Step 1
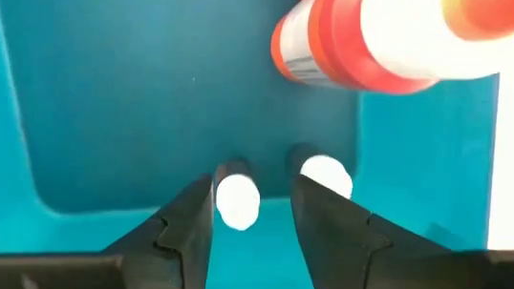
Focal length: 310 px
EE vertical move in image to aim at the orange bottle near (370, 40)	up
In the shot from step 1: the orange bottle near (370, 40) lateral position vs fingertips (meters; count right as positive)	+0.02
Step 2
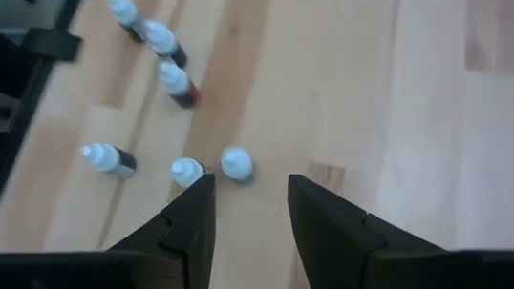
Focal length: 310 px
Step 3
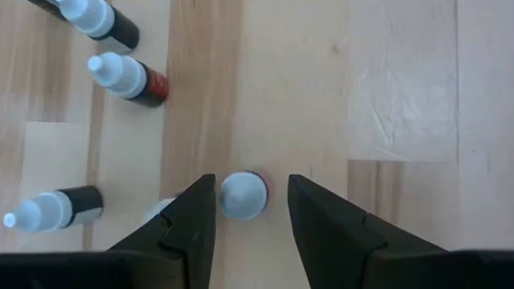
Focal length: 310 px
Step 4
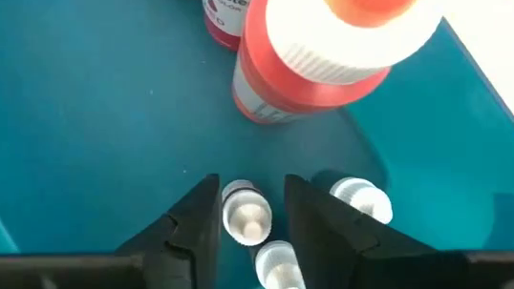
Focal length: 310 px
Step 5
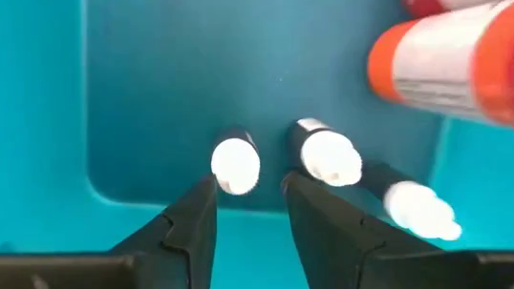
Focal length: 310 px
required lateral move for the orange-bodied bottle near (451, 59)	right
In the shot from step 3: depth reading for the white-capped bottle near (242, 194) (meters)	0.12
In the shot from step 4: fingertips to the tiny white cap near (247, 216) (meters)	0.01
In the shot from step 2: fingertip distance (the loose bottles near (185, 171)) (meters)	0.08
